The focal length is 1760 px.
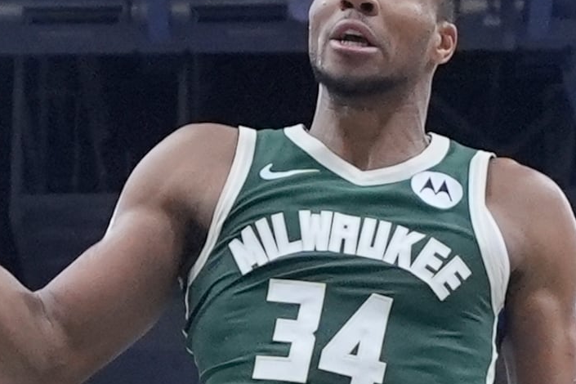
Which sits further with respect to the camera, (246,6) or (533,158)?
(533,158)

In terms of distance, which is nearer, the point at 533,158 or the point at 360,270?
the point at 360,270

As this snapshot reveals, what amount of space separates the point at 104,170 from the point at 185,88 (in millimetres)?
1189

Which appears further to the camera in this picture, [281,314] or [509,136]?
[509,136]

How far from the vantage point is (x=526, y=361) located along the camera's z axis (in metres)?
2.38

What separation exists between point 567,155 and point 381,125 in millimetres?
11049

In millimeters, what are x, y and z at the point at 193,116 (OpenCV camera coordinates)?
(-697, -556, 12961)

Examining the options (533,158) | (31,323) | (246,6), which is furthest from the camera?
(533,158)

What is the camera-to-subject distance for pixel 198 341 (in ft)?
7.61

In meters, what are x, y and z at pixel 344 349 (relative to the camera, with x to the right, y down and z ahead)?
(0.07, 0.19, 2.19)

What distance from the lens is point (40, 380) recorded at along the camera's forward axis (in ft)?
7.29

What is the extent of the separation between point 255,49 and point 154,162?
29.9ft

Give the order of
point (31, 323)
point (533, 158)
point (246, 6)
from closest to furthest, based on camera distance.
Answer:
point (31, 323), point (246, 6), point (533, 158)

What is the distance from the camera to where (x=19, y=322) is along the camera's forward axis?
7.14ft

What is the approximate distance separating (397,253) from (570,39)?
29.5ft

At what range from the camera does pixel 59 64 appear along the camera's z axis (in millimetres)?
13734

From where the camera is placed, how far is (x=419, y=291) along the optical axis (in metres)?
2.23

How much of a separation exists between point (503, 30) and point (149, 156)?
8702 millimetres

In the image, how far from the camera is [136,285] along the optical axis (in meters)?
2.33

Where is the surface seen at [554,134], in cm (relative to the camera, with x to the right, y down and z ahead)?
(205, -44, 1349)

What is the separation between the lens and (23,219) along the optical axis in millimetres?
13168

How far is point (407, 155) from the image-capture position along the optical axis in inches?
96.2

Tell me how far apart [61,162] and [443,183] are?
1197 centimetres
